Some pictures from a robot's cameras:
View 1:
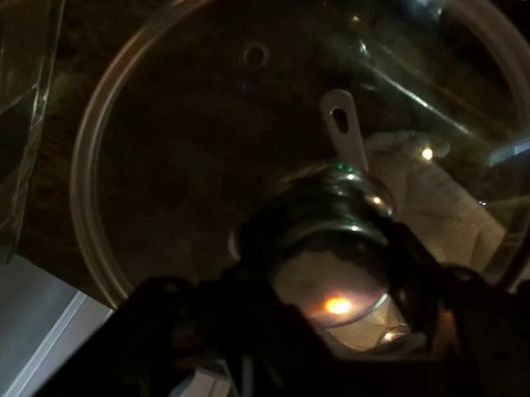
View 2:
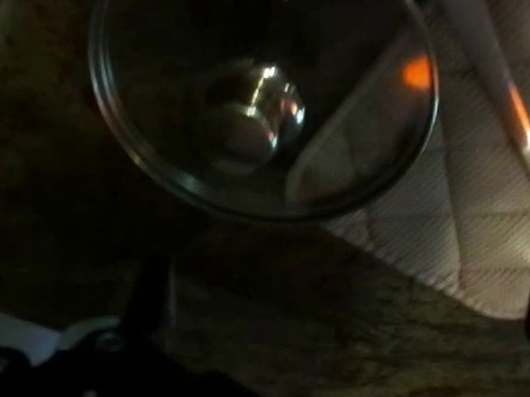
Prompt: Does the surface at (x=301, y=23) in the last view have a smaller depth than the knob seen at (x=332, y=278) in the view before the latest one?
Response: no

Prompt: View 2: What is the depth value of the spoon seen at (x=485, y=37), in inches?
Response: 12.7

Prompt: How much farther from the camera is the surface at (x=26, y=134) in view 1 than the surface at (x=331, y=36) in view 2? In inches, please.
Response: 2.1

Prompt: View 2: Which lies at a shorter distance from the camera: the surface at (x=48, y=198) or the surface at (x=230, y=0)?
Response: surface at (x=230, y=0)

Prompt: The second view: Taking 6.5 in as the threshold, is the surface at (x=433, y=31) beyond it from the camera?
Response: yes

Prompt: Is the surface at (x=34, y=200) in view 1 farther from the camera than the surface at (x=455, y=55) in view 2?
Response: yes

